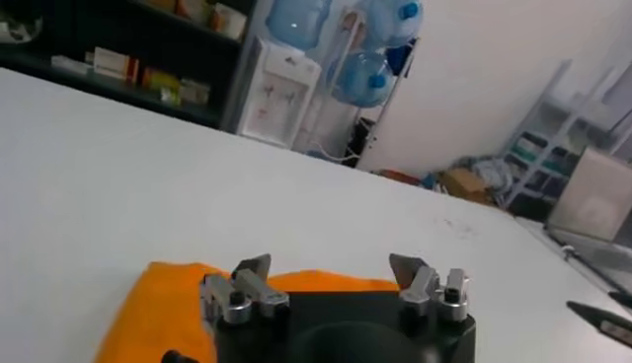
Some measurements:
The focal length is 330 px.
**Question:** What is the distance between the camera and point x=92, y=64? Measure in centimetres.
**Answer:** 147.5 cm.

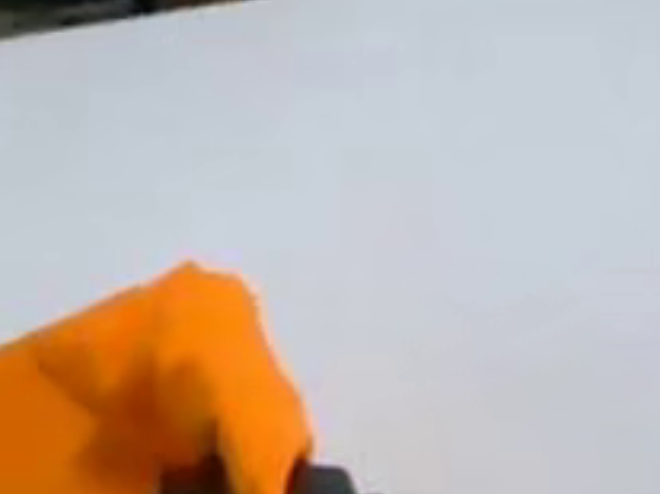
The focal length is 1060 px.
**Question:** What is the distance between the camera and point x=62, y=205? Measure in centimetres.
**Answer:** 48.6 cm.

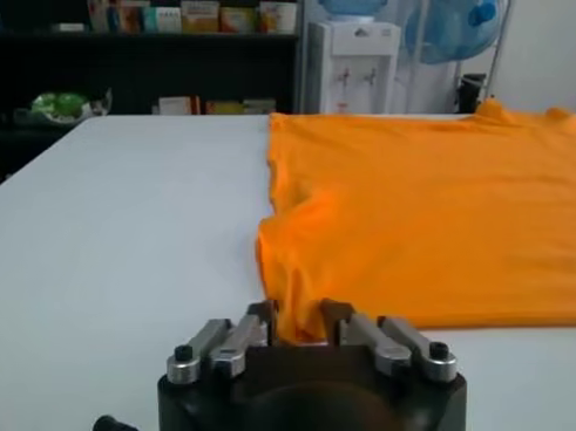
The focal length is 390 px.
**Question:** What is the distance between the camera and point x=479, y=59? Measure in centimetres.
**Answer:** 187.5 cm.

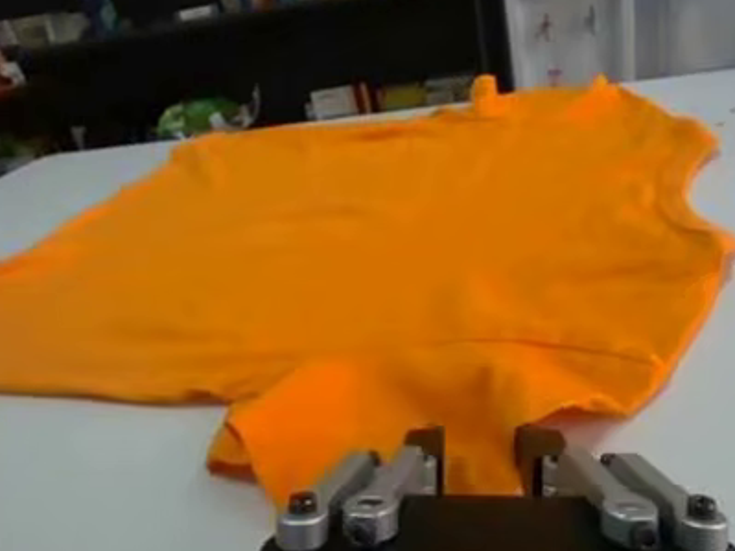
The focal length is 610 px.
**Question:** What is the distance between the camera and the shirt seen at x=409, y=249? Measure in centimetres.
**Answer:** 40.4 cm.

